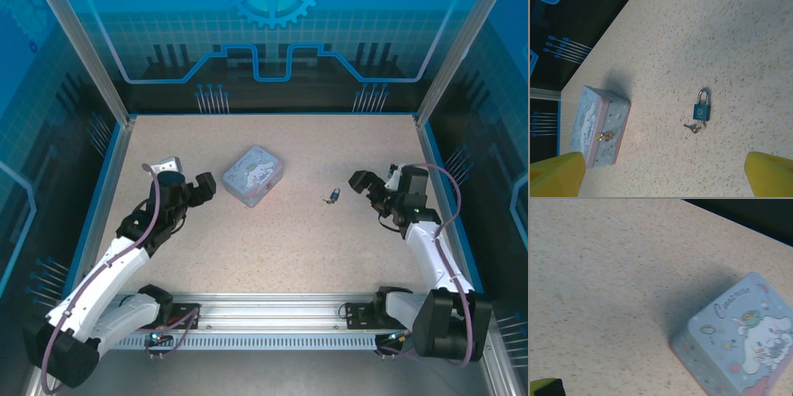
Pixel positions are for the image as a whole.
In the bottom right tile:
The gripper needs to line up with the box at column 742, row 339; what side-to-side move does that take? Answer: 8.4cm right
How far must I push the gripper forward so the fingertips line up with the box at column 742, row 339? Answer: 18.2cm
